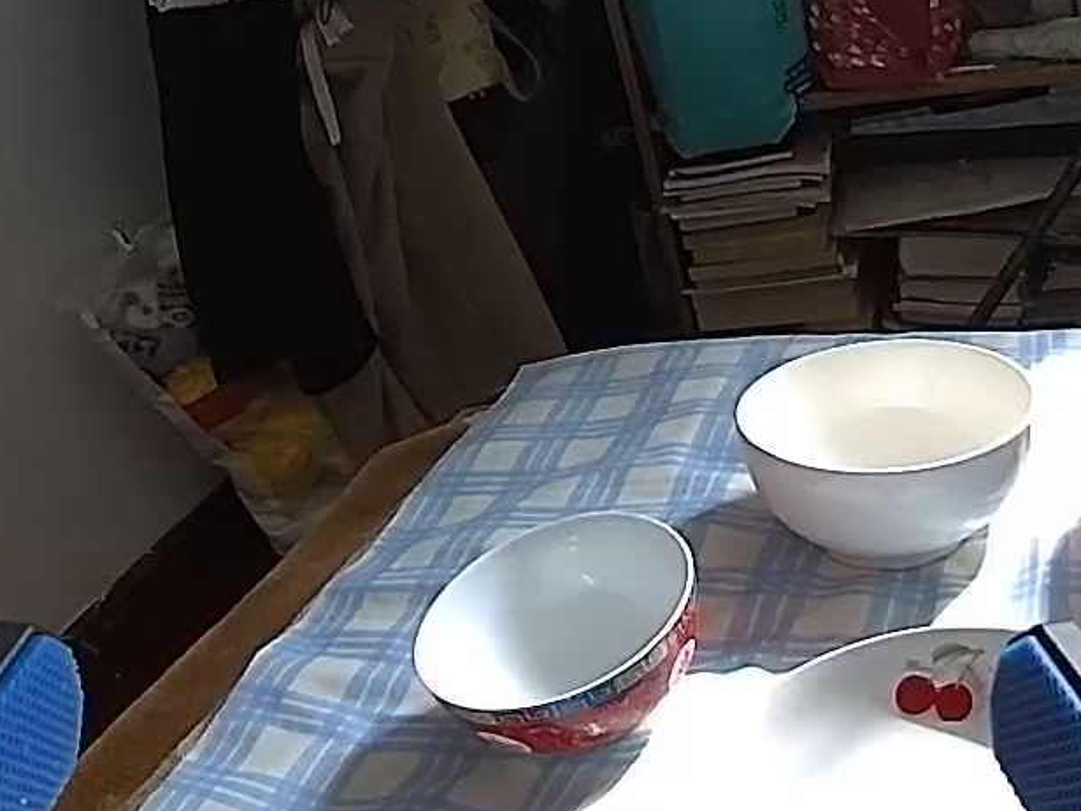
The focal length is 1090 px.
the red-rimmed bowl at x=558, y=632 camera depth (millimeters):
442
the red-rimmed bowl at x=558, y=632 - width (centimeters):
11.2
